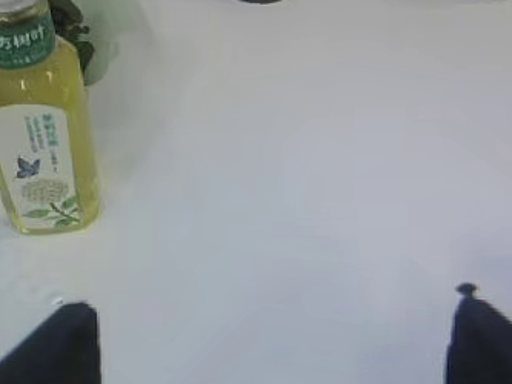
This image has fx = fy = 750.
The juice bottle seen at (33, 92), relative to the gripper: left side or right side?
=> Left
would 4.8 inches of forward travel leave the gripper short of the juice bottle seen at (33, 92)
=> Yep
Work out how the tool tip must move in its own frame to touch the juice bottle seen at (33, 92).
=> 5.1 inches left / 1.7 inches down / 11.8 inches forward
